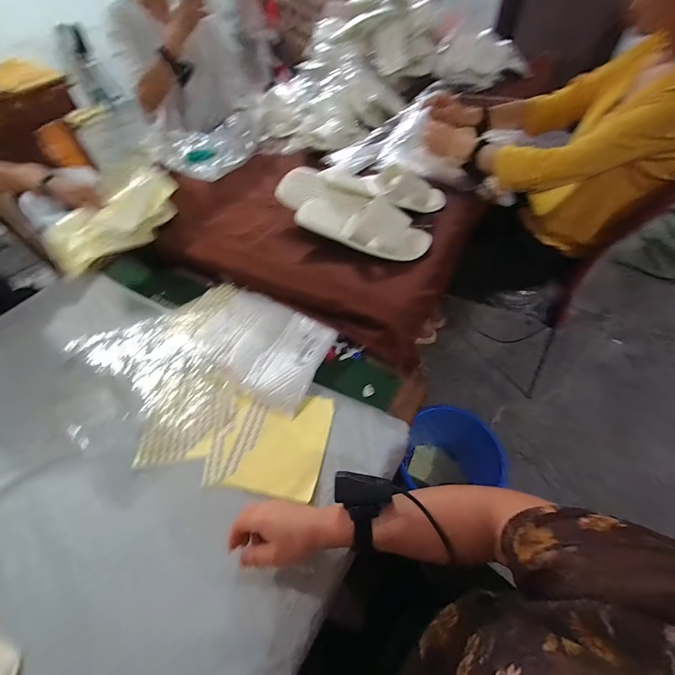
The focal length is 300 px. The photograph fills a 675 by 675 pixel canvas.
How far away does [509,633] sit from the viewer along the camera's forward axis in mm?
295

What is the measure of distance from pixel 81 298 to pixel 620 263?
2.39 meters

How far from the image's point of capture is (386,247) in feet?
2.00

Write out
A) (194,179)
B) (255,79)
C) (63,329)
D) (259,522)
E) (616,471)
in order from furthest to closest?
(255,79), (616,471), (194,179), (63,329), (259,522)

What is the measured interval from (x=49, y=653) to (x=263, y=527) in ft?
0.96

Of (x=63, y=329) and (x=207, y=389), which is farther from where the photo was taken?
(x=63, y=329)

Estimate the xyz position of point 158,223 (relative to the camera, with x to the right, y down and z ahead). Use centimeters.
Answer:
(-41.2, -26.2, 70.0)

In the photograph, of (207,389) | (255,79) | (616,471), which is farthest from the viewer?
(255,79)

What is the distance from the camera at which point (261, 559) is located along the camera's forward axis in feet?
1.21

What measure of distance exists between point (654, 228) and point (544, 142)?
1153 millimetres

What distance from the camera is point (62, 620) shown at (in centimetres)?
37.9

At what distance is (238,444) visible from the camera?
512 millimetres

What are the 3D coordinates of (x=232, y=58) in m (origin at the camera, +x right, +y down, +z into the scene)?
(-0.378, -1.002, 1.092)

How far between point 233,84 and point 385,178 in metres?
0.88

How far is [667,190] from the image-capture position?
25.15 inches

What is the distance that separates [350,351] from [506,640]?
1.419 feet

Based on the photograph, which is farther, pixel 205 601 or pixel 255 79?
pixel 255 79

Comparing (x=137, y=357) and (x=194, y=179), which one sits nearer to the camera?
(x=137, y=357)

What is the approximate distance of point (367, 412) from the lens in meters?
0.53

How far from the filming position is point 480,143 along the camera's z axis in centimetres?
75.8

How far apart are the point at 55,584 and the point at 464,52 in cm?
188.4

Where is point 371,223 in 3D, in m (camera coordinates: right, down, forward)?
(0.069, -0.229, 0.613)

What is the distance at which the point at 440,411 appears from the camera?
3.373ft
